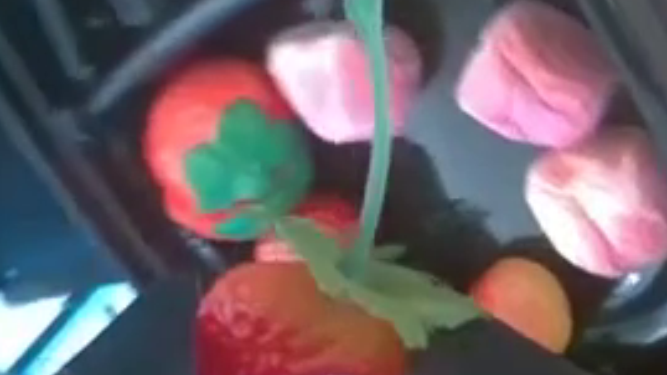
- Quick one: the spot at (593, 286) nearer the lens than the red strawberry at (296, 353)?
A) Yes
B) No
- B)
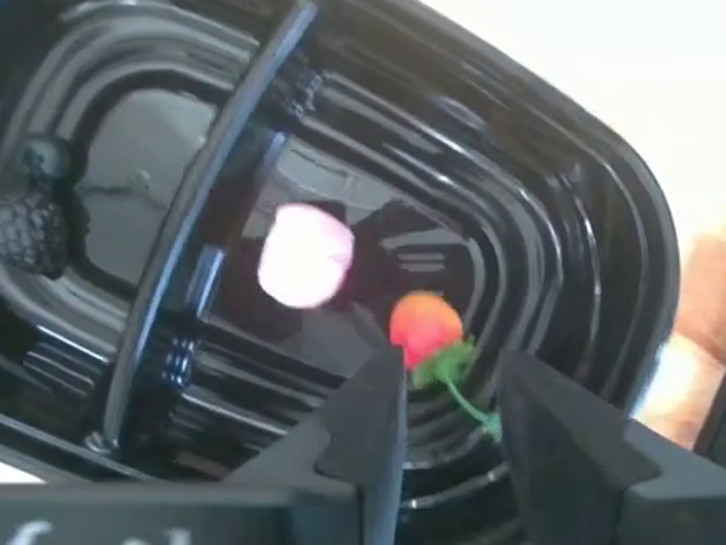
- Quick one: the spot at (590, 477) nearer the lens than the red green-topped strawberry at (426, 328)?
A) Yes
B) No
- A)
